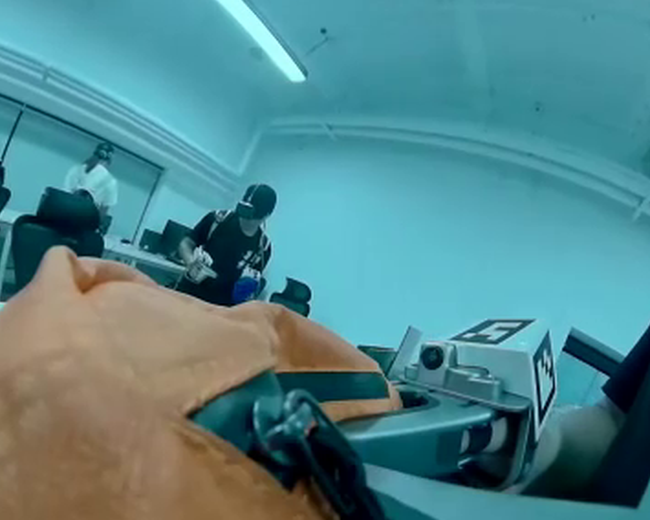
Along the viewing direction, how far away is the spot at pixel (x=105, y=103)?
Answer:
2.00 metres
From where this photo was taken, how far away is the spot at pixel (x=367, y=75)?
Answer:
2.58 metres
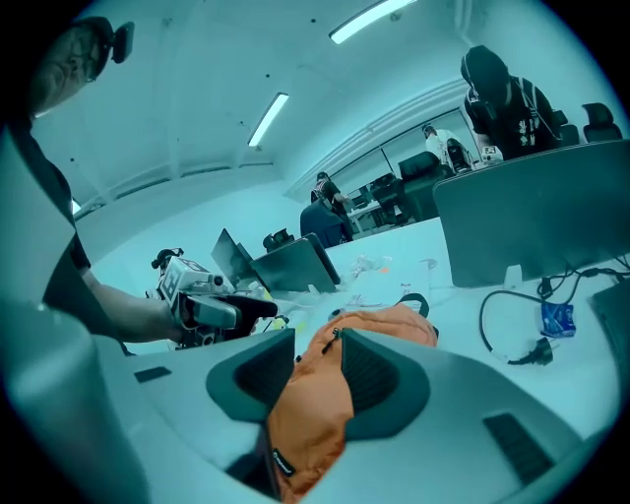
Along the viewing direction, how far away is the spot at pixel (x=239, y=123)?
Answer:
2.05 metres
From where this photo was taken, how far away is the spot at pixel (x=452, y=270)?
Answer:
0.27 metres
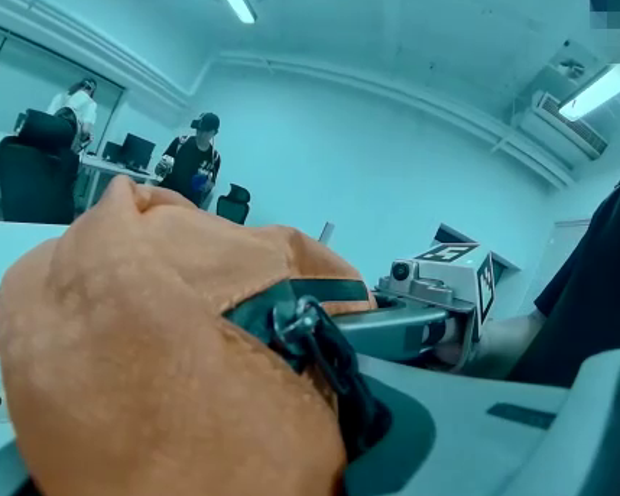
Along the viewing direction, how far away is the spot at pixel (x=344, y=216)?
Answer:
2.24 metres
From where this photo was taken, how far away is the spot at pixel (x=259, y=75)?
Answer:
2.31 metres
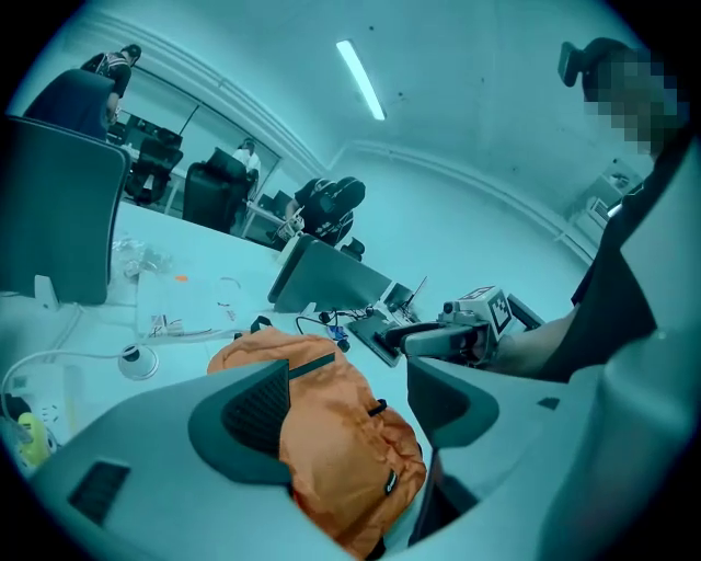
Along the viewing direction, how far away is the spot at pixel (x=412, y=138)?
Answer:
2.17 metres
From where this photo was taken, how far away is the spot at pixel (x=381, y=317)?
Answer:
1.02 metres
